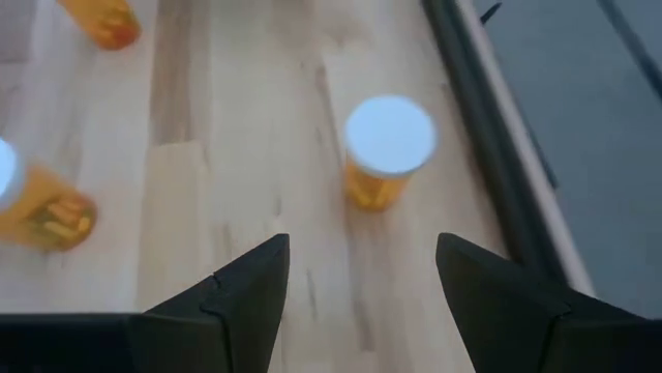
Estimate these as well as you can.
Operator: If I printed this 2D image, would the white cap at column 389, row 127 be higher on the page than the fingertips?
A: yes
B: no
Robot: A: yes
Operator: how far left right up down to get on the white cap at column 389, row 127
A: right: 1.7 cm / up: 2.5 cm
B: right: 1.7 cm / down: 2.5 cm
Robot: A: right: 1.7 cm / up: 2.5 cm
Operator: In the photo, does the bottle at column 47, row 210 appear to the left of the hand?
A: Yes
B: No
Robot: A: Yes
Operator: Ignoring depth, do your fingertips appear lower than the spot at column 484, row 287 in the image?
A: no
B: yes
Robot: A: no
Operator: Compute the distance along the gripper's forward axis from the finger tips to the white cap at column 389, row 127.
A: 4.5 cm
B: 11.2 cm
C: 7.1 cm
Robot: C: 7.1 cm
